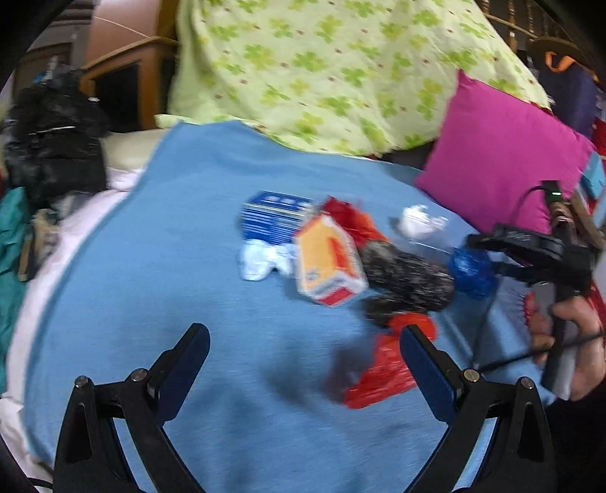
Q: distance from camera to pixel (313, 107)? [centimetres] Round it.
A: about 73 centimetres
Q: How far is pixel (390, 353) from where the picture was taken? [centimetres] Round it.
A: about 15 centimetres
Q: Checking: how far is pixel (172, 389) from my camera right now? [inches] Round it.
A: about 3 inches
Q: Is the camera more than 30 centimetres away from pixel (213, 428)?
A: no
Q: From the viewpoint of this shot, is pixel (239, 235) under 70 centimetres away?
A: yes
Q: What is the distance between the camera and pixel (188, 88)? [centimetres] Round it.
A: about 67 centimetres
